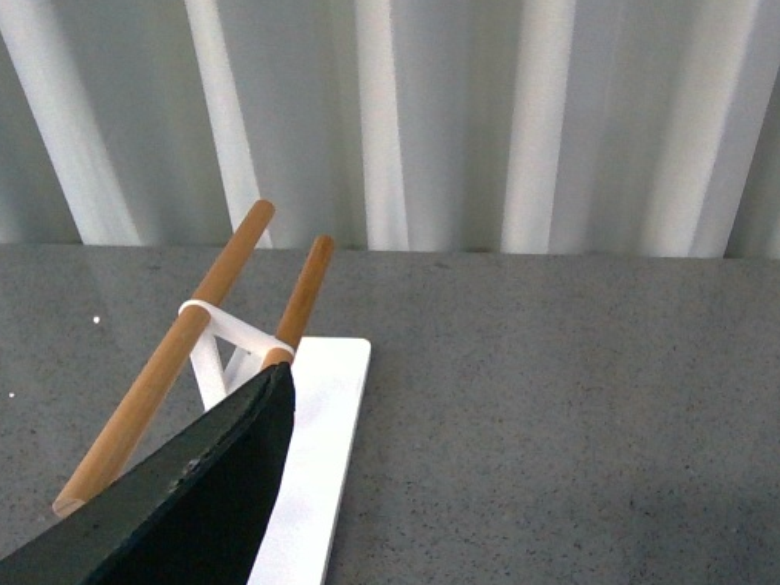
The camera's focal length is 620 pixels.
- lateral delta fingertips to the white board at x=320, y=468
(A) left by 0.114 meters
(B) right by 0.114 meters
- (A)
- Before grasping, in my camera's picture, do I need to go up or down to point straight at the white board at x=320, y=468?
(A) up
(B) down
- (B)
